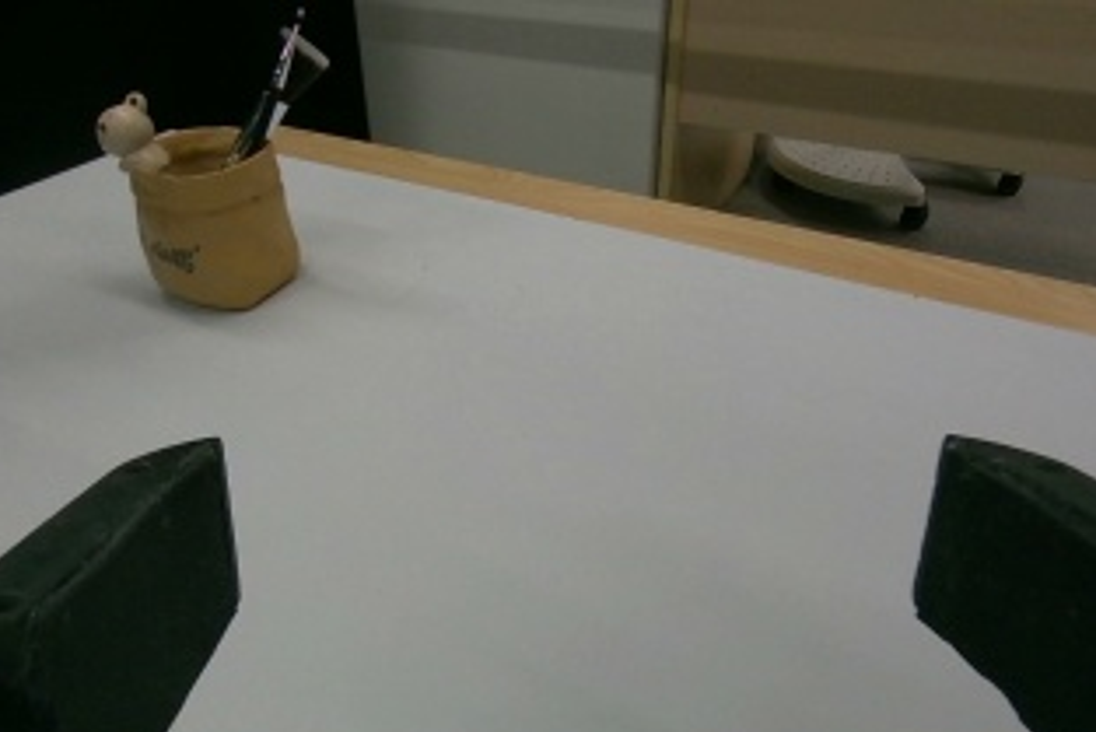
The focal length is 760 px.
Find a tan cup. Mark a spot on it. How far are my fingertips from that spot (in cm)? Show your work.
Where the fingertips would meet: at (566, 464), depth ≈ 11.2 cm
Tan cup: at (215, 232), depth ≈ 38.5 cm
Ahead = object depth - fingertip depth = 38.5 - 11.2 = 27.3 cm
Right of the fingertips ≈ -15.6 cm
Down from the fingertips ≈ -10.1 cm
Distance = √(ahead² + right² + down²) = √(27.3² + (-15.6)² + (-10.1)²) = 33.0 cm
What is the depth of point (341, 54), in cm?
155.6
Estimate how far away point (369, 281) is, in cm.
43.4
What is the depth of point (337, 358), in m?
0.374
